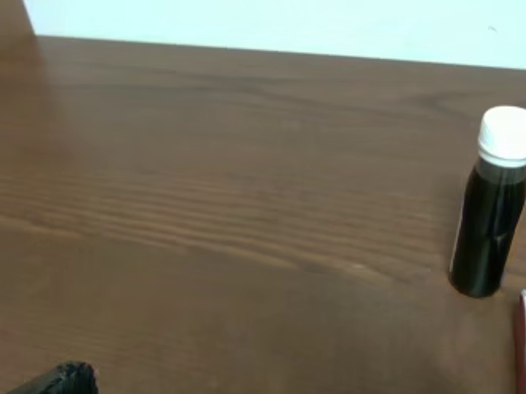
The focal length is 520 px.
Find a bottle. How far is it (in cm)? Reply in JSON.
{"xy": [510, 124], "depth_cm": 25.3}
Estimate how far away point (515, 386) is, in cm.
26.8
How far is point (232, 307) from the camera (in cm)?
31.2
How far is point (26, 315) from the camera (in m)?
0.308
